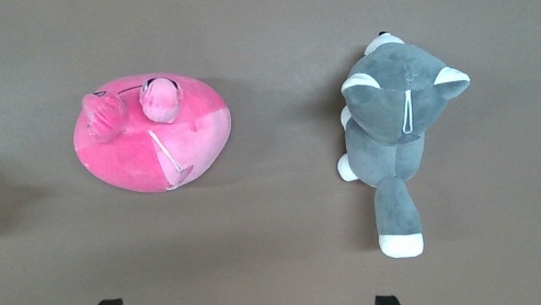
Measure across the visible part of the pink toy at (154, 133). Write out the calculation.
Real span ≈ 18.0 cm
Endpoints: (75, 133), (229, 133)
Apparent span = 229 - 75 = 154 px
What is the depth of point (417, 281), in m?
0.63
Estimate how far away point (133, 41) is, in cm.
59.9
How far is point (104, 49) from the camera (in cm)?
59.9
